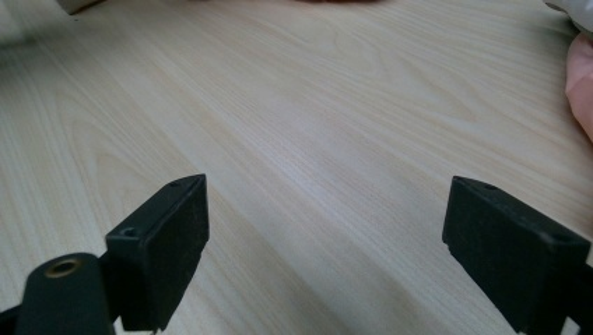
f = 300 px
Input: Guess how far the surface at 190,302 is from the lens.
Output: 5.2 inches
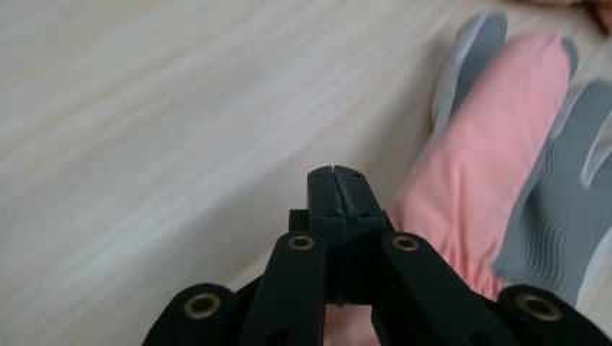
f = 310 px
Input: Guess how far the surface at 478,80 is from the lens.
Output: 6.4 inches
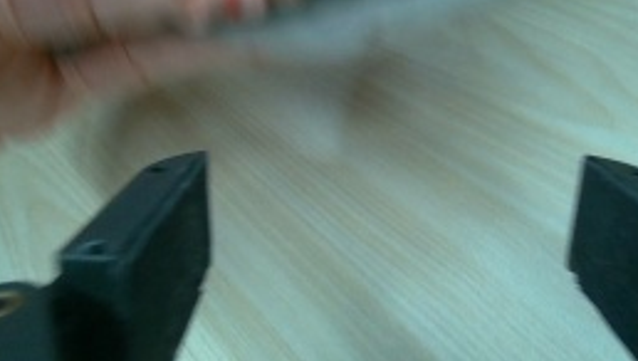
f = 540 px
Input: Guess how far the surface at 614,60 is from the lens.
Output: 7.9 inches
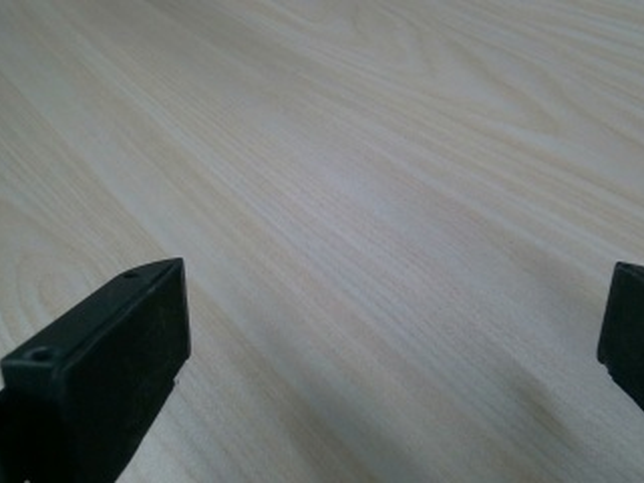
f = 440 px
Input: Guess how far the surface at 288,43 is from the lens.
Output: 8.2 inches
